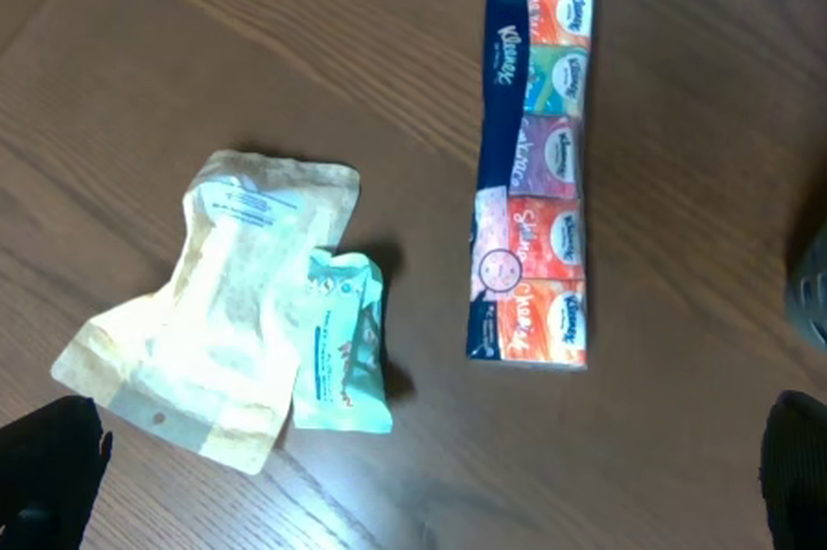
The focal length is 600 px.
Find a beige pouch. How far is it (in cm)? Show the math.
Location: (183, 359)
Edges: (151, 432), (273, 158)
Apparent span = √((273 - 151)² + (432 - 158)²) = 300 px
Real span ≈ 21.1 cm
Distance from the camera = focal length × real span / apparent span = 600 × 21.1 / 300 = 42.2 cm
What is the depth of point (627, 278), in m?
0.43
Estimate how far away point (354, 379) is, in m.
0.39
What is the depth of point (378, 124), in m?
0.47
